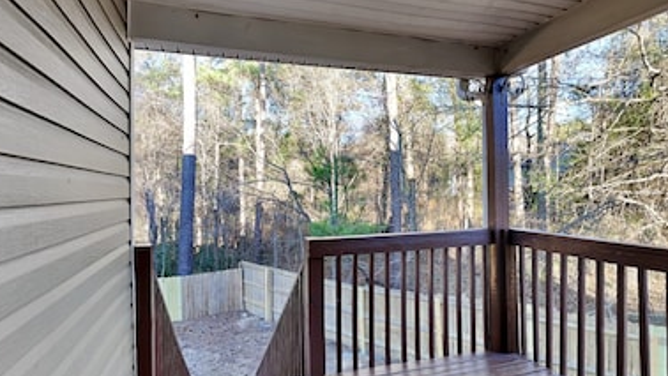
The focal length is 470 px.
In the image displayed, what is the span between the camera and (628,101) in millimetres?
6100

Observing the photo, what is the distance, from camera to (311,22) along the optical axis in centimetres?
319

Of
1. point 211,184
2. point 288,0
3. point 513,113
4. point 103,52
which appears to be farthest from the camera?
point 211,184

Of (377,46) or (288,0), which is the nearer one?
(288,0)

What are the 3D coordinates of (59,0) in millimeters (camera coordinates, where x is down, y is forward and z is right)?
(-579, 1488, -859)

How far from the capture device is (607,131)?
248 inches

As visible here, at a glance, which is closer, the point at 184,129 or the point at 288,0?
the point at 288,0

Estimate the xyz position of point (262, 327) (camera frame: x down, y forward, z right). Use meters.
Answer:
(2.40, 7.92, -1.25)

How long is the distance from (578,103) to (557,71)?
580 mm

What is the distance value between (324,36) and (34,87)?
2266 mm

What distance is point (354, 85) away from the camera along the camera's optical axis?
9063 mm

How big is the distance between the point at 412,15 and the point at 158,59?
6867 millimetres

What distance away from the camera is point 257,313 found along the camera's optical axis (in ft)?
26.9

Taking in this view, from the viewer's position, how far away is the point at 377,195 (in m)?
9.06

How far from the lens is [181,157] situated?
8744mm

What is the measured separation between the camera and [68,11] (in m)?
1.58

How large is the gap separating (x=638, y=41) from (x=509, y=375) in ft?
15.7

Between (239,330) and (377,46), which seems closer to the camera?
(377,46)

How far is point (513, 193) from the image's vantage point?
296 inches

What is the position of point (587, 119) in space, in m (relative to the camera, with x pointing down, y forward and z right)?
(-0.89, 6.55, 3.33)

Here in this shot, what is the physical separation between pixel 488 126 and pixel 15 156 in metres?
3.34

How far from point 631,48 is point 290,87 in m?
5.35

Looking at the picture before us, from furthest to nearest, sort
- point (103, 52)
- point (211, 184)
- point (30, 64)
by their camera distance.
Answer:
point (211, 184), point (103, 52), point (30, 64)
